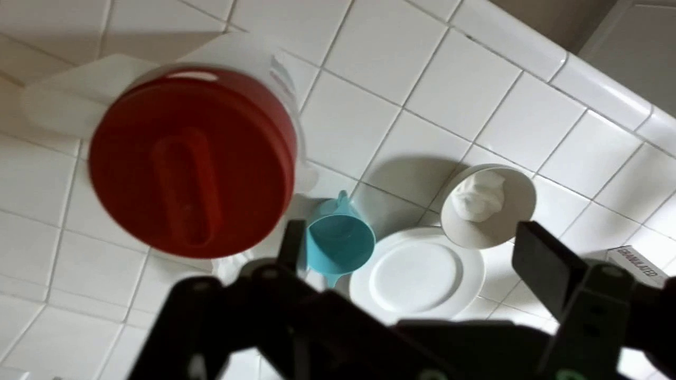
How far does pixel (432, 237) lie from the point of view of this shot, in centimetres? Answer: Pixel (432, 237) appears at a camera distance of 56.2 cm.
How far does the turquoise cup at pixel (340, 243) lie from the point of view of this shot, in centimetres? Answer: The turquoise cup at pixel (340, 243) appears at a camera distance of 55.6 cm.
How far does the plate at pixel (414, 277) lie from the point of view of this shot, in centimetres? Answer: The plate at pixel (414, 277) appears at a camera distance of 60.5 cm.
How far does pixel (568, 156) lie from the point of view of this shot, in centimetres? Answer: Pixel (568, 156) appears at a camera distance of 53.0 cm.
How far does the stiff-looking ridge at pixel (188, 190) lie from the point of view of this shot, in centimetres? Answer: The stiff-looking ridge at pixel (188, 190) appears at a camera distance of 22.5 cm.
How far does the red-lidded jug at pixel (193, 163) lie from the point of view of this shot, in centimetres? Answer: The red-lidded jug at pixel (193, 163) appears at a camera distance of 21.7 cm.
